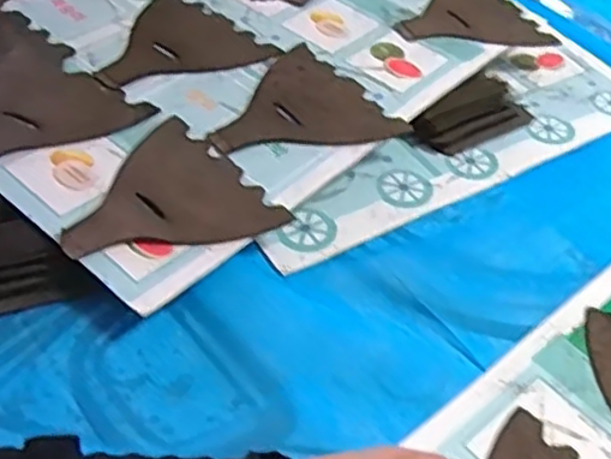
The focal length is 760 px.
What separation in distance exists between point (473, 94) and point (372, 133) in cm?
10.2

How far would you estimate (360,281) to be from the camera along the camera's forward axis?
48.1cm

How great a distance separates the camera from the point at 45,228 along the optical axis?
0.461 m

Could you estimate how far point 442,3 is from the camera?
677 mm

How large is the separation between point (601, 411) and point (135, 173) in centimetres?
32.2

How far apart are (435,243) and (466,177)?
7.9cm

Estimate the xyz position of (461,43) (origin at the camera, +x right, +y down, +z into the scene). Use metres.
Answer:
(0.130, -0.154, 0.628)

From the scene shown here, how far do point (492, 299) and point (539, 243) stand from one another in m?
0.065

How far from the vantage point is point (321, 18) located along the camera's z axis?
25.24 inches

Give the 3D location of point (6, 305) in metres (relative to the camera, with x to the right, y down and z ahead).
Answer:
(-0.173, 0.044, 0.447)

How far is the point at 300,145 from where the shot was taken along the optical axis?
53.5 centimetres

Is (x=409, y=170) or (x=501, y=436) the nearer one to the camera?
(x=501, y=436)

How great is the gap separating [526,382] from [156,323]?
0.716 feet

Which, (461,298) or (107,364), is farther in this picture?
(461,298)

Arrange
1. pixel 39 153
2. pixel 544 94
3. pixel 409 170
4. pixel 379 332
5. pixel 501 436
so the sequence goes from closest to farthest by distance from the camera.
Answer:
pixel 501 436 < pixel 379 332 < pixel 39 153 < pixel 409 170 < pixel 544 94

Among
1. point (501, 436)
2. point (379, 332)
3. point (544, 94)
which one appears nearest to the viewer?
point (501, 436)

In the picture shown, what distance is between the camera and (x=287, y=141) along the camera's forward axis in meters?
0.539

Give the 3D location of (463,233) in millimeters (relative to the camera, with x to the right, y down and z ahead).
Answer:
(109, 3, 518)

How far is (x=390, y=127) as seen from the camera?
555 mm

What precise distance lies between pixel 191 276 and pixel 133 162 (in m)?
0.102

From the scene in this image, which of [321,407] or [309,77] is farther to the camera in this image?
[309,77]

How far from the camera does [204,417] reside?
0.415 m

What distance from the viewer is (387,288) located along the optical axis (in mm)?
479
